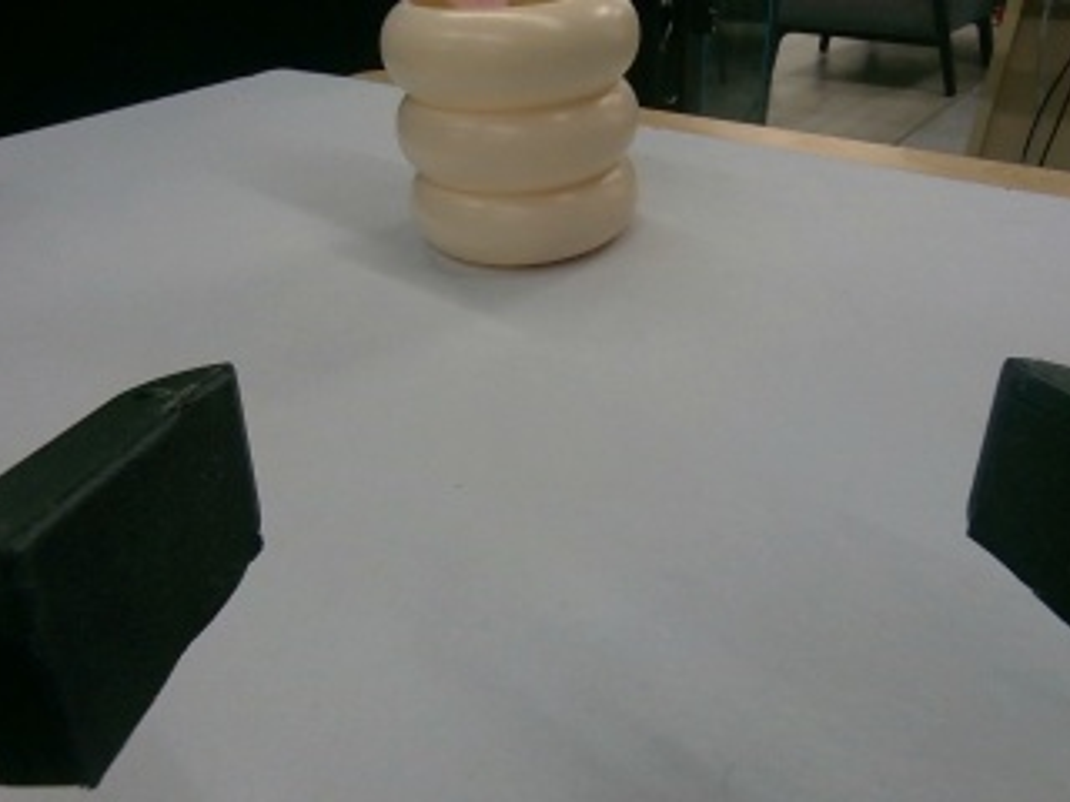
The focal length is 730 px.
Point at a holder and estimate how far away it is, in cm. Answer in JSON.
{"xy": [519, 131], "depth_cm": 27.5}
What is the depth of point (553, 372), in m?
0.25
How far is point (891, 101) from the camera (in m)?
2.92
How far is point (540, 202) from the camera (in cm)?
29.3
